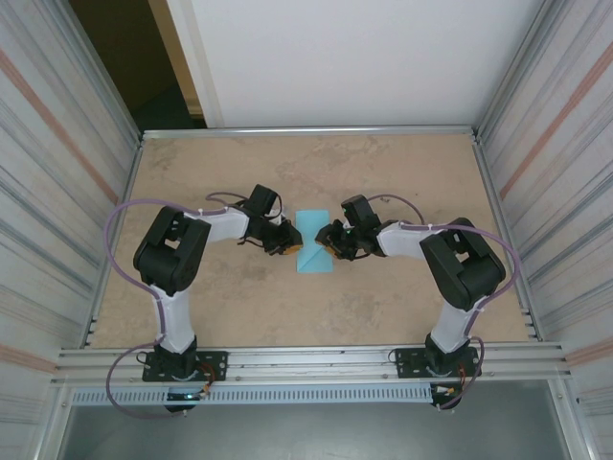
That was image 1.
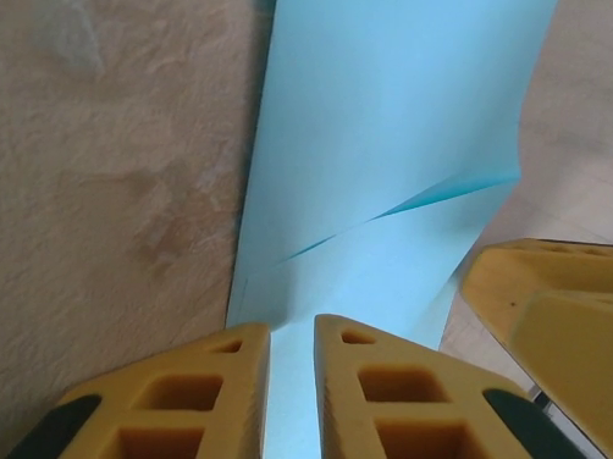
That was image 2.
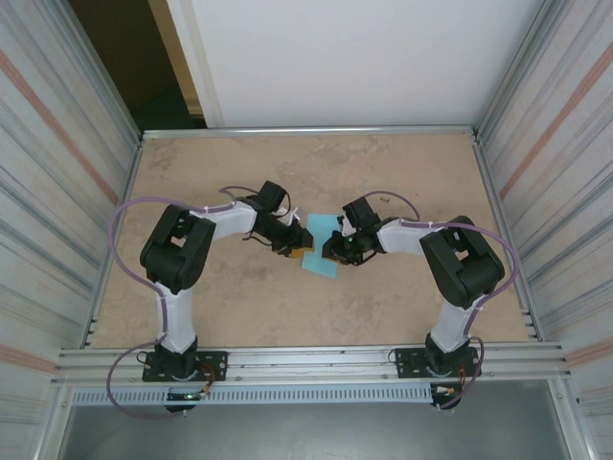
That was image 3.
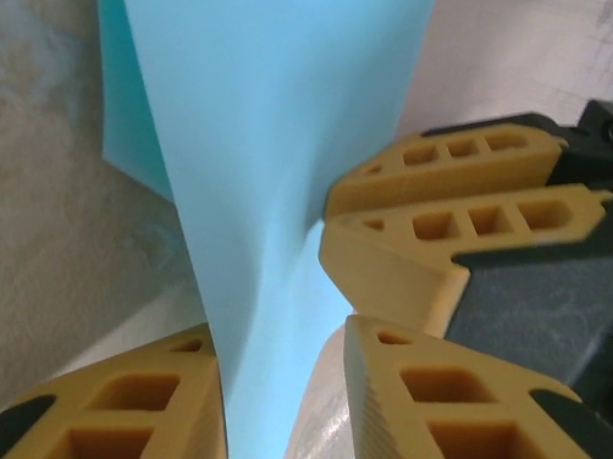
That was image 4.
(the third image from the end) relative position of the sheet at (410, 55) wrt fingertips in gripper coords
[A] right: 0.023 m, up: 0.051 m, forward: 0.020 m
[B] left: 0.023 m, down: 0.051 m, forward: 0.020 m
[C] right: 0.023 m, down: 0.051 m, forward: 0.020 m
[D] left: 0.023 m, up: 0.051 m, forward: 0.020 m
A
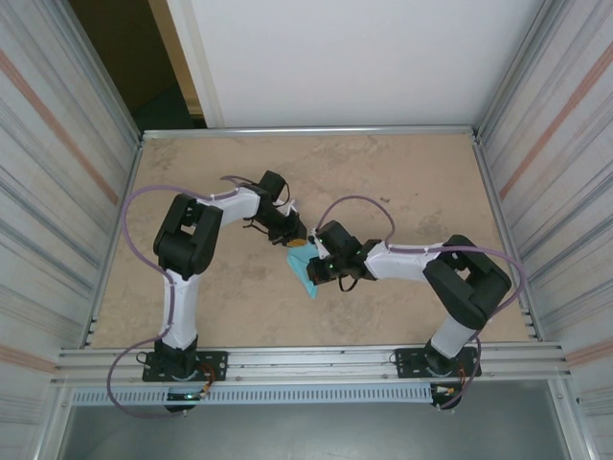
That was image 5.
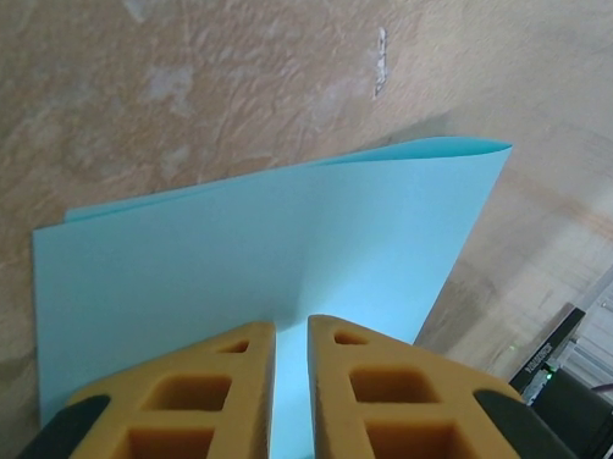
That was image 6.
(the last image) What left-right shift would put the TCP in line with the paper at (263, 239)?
left: 0.004 m
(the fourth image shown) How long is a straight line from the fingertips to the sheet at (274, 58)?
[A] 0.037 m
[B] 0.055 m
B
